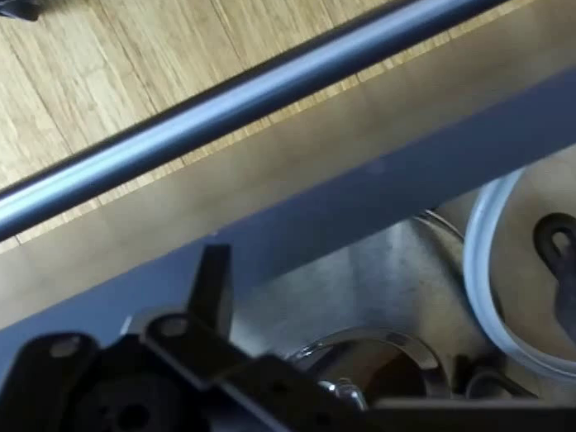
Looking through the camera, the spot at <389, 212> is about 0.163 metres away.
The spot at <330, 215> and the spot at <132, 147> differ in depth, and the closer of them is the spot at <330, 215>.
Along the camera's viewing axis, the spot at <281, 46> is 0.821 metres out.
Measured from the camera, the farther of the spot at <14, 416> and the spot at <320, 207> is the spot at <320, 207>.
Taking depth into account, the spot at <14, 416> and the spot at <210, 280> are 0.054 metres apart.
